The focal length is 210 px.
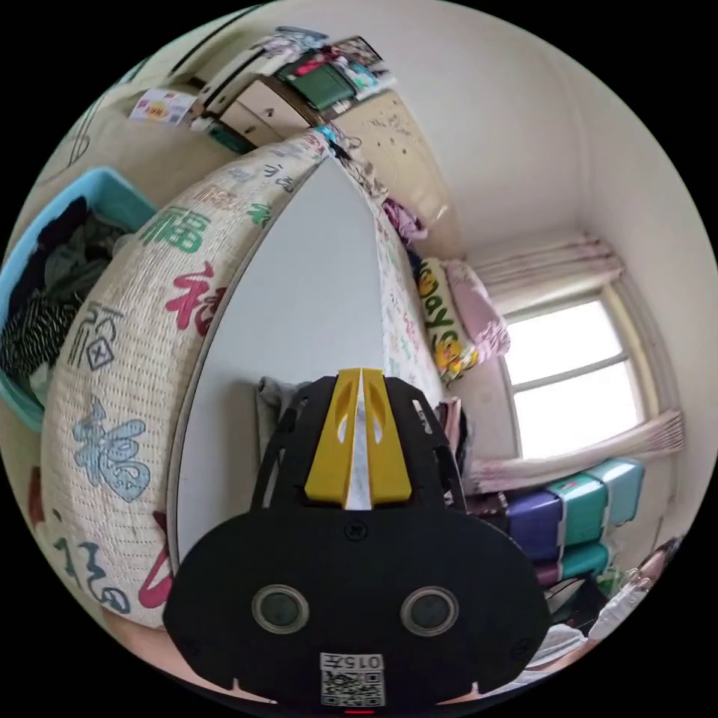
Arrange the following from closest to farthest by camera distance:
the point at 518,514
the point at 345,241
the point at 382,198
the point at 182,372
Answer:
1. the point at 182,372
2. the point at 345,241
3. the point at 518,514
4. the point at 382,198

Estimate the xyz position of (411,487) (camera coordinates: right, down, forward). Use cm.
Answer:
(1.7, 4.1, 6.3)

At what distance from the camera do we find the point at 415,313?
134.0 centimetres

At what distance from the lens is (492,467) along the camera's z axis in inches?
52.52

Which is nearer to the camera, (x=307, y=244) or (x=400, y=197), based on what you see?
(x=307, y=244)

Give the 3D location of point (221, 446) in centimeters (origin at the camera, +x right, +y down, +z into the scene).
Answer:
(-15.5, 8.8, 19.0)

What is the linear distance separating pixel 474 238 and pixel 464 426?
7.553ft

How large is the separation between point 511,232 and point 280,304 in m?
2.824

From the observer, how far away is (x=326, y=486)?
63mm

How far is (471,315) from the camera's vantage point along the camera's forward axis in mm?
1343

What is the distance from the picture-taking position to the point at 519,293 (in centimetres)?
167.1

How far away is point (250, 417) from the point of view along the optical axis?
231 millimetres

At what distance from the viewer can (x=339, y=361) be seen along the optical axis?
0.429 m

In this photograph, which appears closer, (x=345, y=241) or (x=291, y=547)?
(x=291, y=547)

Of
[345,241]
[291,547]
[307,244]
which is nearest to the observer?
[291,547]

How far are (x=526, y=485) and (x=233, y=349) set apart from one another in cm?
182.9

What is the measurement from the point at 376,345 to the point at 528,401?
1882 mm

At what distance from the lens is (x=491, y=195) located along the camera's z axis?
4.847 ft

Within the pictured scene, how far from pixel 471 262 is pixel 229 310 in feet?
8.659

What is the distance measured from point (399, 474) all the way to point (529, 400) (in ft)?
7.340

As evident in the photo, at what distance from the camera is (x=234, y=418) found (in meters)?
0.212

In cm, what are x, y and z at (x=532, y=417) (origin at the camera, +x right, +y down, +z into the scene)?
(158.2, 48.1, 154.7)

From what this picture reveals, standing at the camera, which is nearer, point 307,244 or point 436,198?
point 307,244
